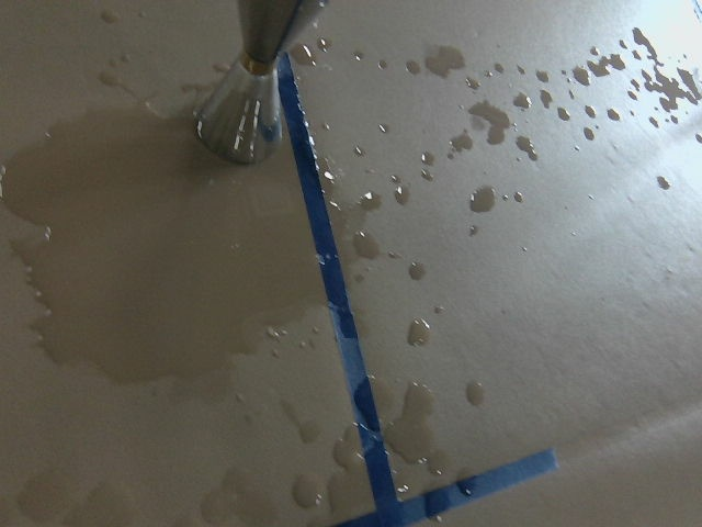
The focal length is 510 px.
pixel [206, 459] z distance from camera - 19.6cm
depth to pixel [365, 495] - 21.4cm
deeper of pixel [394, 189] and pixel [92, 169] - pixel [394, 189]
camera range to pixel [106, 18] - 25.4cm
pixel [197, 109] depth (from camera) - 25.0cm
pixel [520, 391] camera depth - 24.8cm
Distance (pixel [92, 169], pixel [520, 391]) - 22.3cm
